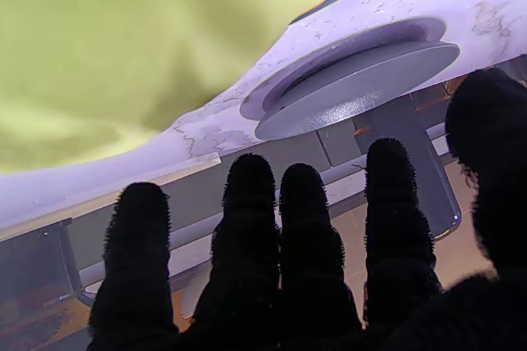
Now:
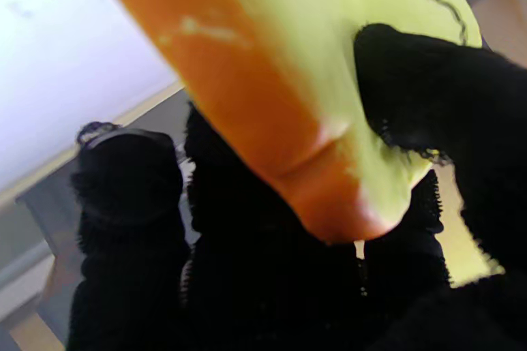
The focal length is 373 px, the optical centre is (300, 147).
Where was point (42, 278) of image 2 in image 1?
out of view
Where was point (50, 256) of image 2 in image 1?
out of view
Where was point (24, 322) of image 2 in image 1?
out of view
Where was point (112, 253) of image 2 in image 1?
on the gripper
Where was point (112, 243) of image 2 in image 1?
on the gripper
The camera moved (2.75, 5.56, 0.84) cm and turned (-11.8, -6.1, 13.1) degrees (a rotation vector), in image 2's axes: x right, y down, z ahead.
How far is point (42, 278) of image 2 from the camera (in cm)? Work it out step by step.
Same point in image 1: out of view, so can't triangulate
Depth by eye ≈ 42.2 cm
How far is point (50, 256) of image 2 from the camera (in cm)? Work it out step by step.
Same point in image 1: out of view, so can't triangulate
Depth by eye ≈ 42.6 cm
